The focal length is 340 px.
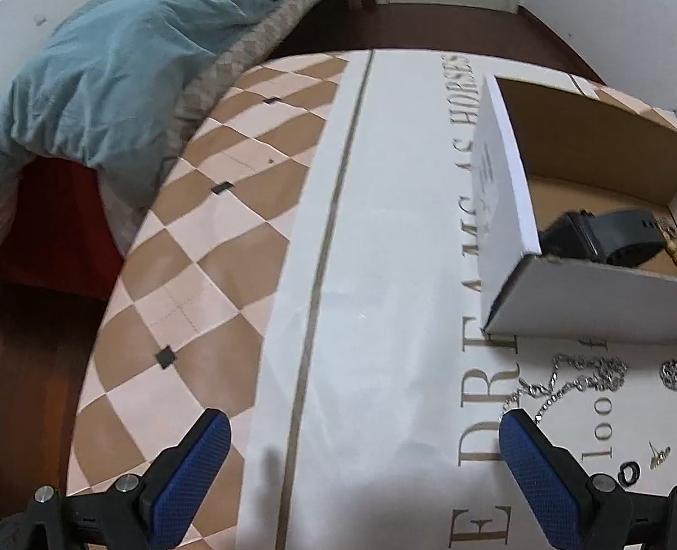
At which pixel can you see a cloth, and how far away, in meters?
[388,271], 0.174 meters

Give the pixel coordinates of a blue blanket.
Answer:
[112, 78]

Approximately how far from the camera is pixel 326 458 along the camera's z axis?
0.132 m

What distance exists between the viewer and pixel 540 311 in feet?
0.387

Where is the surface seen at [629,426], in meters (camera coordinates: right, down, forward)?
(0.146, 0.071, 0.109)

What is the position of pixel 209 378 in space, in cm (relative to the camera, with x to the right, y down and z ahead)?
(-6.7, 5.1, 15.9)

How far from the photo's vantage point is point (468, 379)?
140mm

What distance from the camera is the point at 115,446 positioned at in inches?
5.73

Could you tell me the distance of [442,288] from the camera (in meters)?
0.164

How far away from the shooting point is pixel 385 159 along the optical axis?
217mm

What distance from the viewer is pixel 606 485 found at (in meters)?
0.051

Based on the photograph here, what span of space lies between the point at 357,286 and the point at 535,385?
101mm

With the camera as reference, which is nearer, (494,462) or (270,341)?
(494,462)

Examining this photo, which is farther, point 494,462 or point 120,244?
point 120,244

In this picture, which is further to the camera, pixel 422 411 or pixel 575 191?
pixel 575 191

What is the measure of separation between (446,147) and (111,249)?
1.286 ft

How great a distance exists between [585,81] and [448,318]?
35.3 centimetres

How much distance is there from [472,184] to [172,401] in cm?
21.5

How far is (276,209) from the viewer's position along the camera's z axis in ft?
0.682
